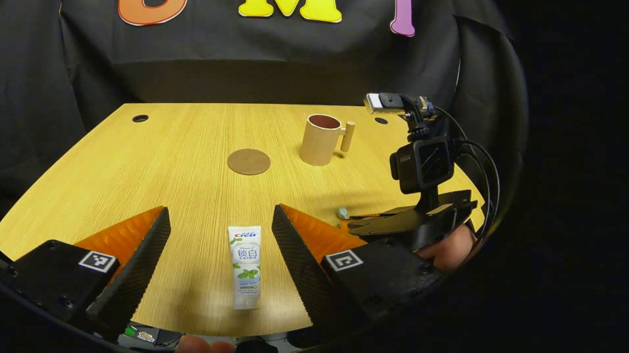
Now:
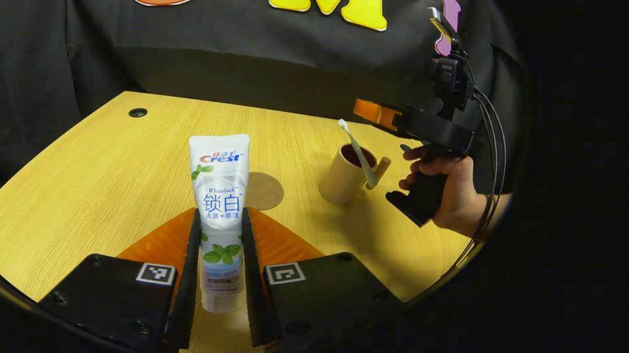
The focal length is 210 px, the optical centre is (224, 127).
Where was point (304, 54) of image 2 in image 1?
[274, 52]
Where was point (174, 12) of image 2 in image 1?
[161, 29]
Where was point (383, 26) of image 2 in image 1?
[338, 18]
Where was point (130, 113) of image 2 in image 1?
[133, 119]
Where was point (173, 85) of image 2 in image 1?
[167, 92]
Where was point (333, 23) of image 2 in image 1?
[295, 22]
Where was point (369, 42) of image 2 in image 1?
[328, 33]
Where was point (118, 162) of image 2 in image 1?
[132, 155]
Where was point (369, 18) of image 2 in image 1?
[325, 13]
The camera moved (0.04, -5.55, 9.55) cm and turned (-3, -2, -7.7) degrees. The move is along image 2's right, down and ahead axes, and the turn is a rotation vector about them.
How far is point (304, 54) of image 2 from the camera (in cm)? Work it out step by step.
Match in image 1: (274, 52)
Lens distortion: too large to triangulate
Depth ≈ 50.8 cm
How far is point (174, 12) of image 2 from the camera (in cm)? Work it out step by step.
Match in image 1: (161, 29)
Lens distortion: too large to triangulate
Depth ≈ 49.8 cm
